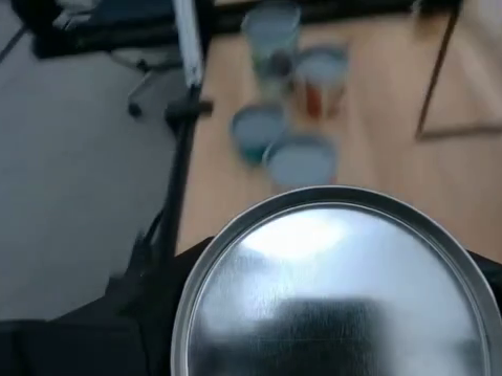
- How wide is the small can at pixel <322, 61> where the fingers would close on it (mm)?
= 56
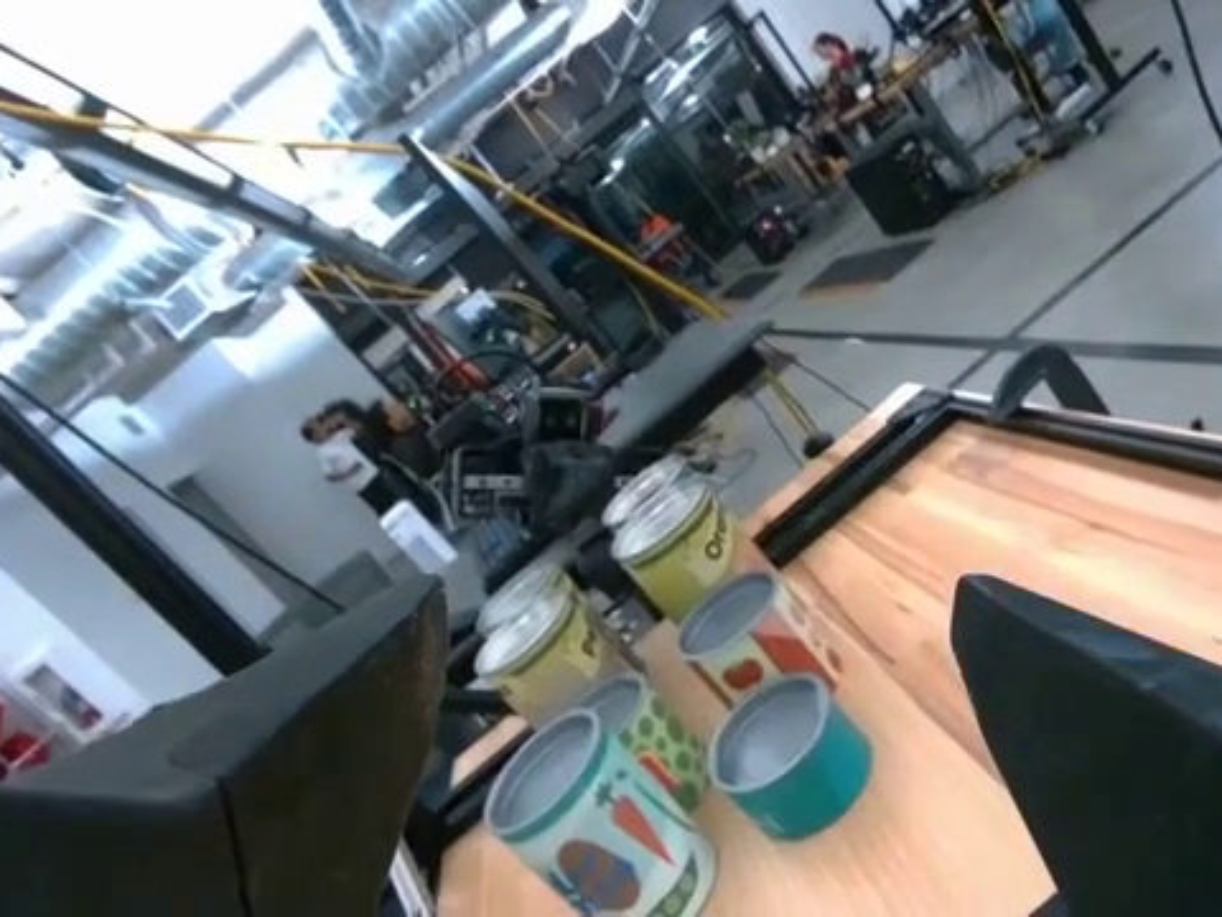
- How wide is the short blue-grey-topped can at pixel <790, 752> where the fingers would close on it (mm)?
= 69
